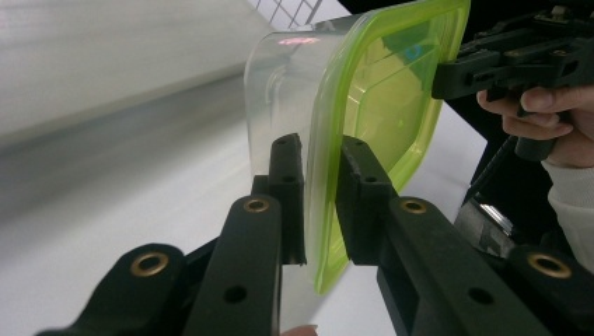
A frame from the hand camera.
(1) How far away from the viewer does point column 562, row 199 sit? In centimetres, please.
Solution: That's 27.6 cm.
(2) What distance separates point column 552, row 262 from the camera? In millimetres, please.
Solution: Estimated at 62 mm.
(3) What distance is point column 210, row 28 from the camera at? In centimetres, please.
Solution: It's 30.6 cm away.
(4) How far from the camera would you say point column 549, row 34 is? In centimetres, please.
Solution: Roughly 19.9 cm.
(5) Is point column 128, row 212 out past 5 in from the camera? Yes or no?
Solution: Yes.
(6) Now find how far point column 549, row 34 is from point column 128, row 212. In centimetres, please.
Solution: They're about 29.8 cm apart.
